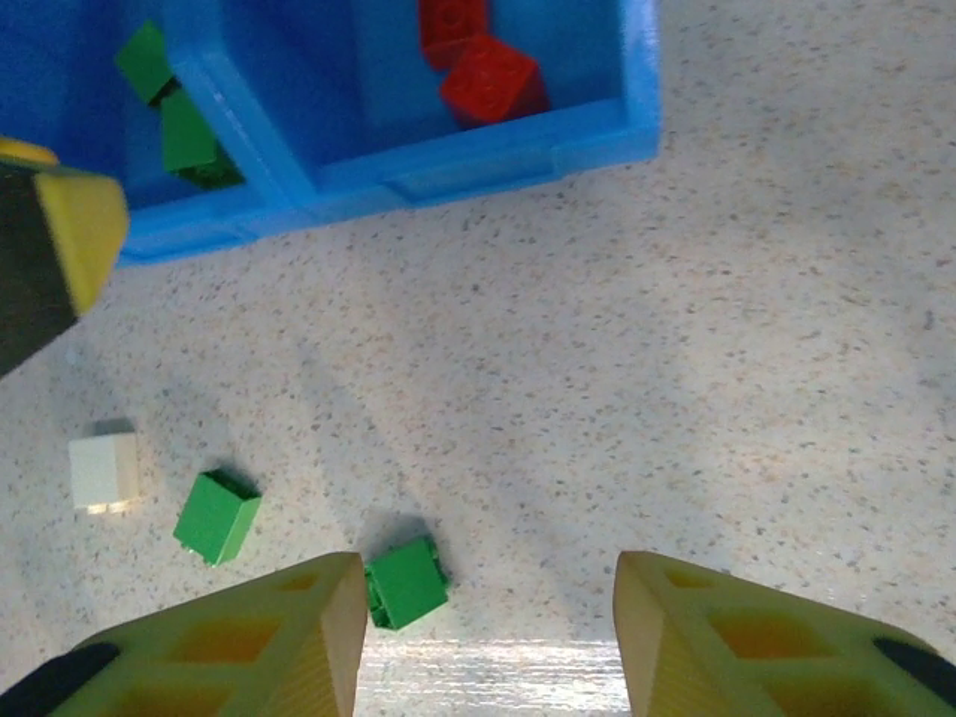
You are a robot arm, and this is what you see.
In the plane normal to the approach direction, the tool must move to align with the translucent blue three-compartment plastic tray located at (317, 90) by 7 cm to the left and 7 cm up.
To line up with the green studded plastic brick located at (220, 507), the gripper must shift left.
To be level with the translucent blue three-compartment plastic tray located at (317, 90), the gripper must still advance 21 cm.
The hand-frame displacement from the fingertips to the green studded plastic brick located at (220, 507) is 14 cm to the left, 13 cm down and 17 cm forward.
